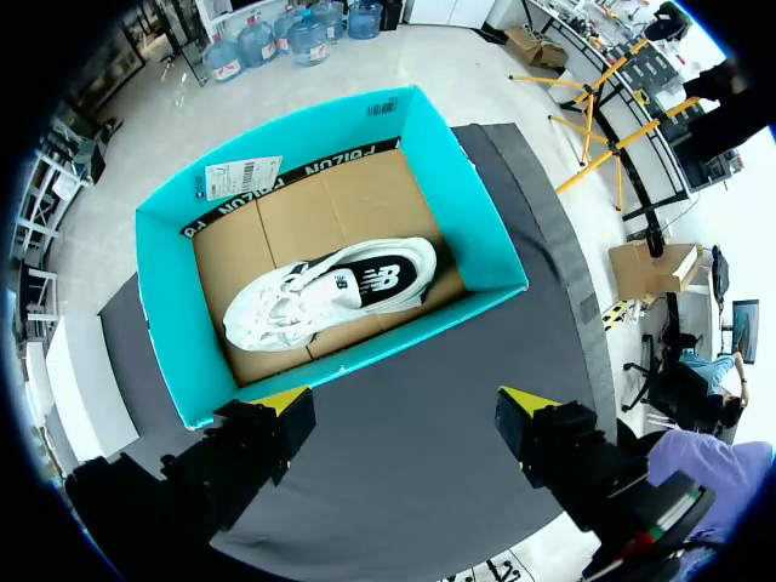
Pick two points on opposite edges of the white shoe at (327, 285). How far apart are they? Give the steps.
True size ≈ 7.6 cm
Edges: (318, 258), (340, 323)
Size in pixels = √((340 − 318)² + (323 − 258)²) = 69 px
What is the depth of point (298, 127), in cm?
23.6
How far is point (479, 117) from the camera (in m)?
1.306
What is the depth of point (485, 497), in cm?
37.8
